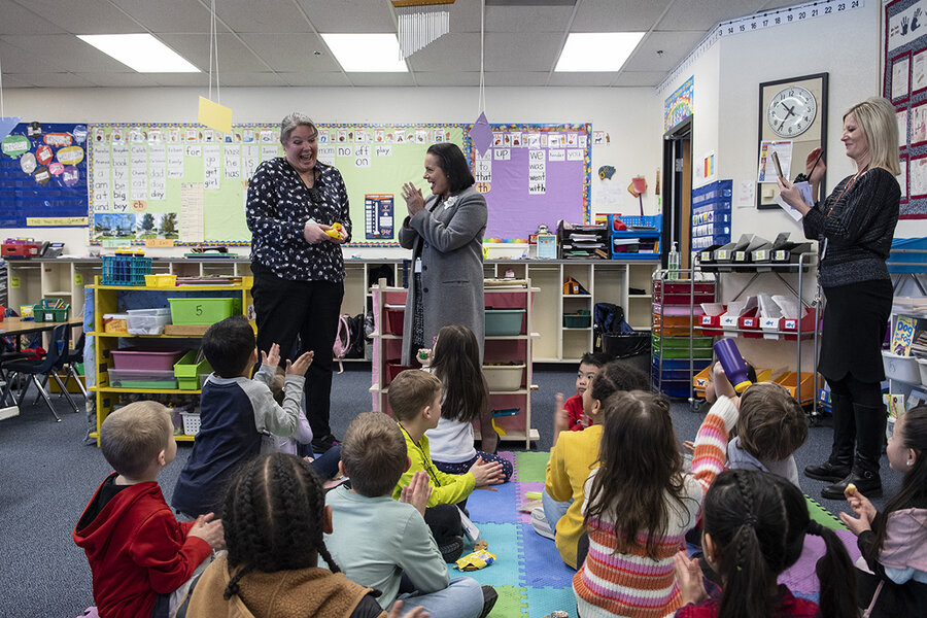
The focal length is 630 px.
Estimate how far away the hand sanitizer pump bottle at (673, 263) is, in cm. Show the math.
Edges: (673, 242), (673, 280)
Physical size ≈ 31.4 cm
Size in pixels = 280 - 242 = 38 px
Distance = focal length · physical size / size in pixels = 630 · 31.4 / 38 = 520.6 cm
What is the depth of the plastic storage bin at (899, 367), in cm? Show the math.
Edges: (882, 351), (920, 383)
Physical size ≈ 23.4 cm
Size in pixels = √((920 - 882)² + (383 - 351)²) = 50 px
Distance = focal length · physical size / size in pixels = 630 · 23.4 / 50 = 294.8 cm
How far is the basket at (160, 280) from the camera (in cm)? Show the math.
Edges: (145, 280), (176, 280)
Physical size ≈ 16.9 cm
Size in pixels = 176 - 145 = 31 px
Distance = focal length · physical size / size in pixels = 630 · 16.9 / 31 = 343.5 cm
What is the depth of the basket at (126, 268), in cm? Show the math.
Edges: (102, 270), (151, 270)
Physical size ≈ 26.7 cm
Size in pixels = 151 - 102 = 49 px
Distance = focal length · physical size / size in pixels = 630 · 26.7 / 49 = 343.3 cm
